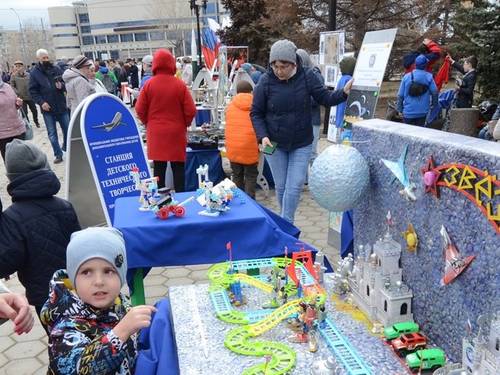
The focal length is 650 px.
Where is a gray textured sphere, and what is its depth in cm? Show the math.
Position in the image: (340, 178)
Opposite edges: (333, 211), (346, 146)
Apparent span = sqrt((346 - 333)**2 + (211 - 146)**2) = 66 px
Physical span ~ 23.4 cm
Depth = focal length * physical span / apparent span = 650 * 23.4 / 66 = 230.5 cm
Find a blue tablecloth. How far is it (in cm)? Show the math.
Position in the image: (201, 233)
Opposite edges: (123, 233), (298, 233)
Apparent span = 298 - 123 = 175 px
Physical span ~ 84.4 cm
Depth = focal length * physical span / apparent span = 650 * 84.4 / 175 = 313.5 cm
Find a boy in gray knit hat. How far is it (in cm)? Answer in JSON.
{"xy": [90, 365], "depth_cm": 169.1}
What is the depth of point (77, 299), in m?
1.774
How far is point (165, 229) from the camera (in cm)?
302.5
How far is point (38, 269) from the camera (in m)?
2.503
